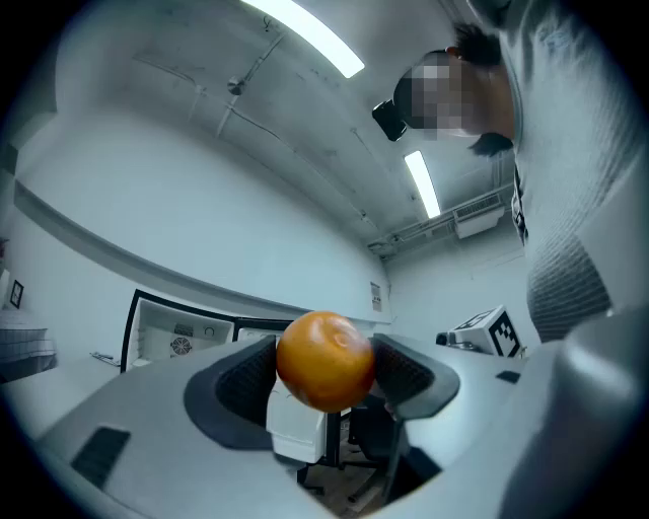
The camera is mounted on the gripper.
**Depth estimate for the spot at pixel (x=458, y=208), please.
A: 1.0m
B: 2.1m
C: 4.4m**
B

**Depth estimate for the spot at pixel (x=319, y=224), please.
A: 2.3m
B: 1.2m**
A

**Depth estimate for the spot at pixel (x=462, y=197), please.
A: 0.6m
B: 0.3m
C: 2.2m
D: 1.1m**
C

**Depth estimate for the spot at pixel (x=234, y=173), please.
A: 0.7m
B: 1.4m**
B

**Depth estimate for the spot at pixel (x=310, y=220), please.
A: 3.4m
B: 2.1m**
B

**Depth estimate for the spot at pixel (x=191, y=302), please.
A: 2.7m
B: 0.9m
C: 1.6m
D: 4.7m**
B

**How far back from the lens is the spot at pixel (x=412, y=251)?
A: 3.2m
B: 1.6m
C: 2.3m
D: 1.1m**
A

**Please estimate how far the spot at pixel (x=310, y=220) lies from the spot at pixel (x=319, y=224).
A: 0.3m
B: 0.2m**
B

